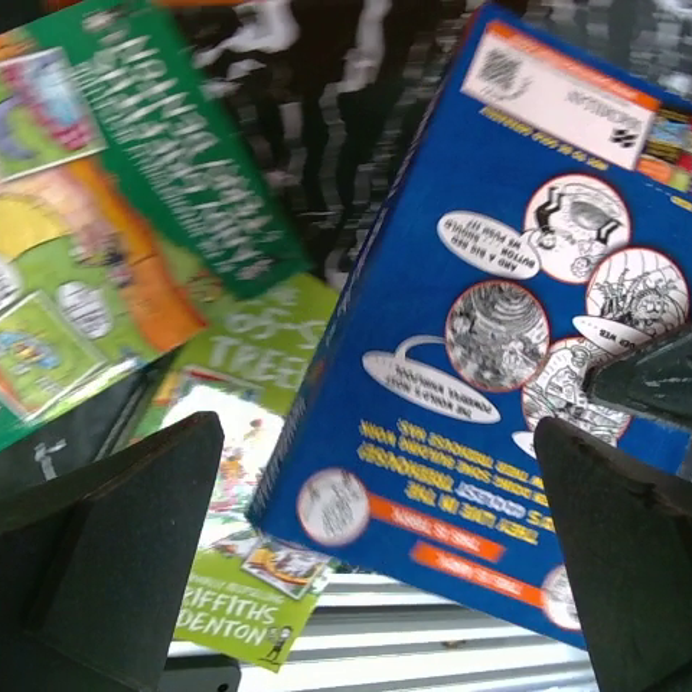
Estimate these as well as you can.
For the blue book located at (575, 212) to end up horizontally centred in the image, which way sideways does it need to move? left
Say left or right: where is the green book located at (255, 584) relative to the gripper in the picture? left
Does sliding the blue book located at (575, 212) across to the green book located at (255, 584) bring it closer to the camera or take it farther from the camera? farther
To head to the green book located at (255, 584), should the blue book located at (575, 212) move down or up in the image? down
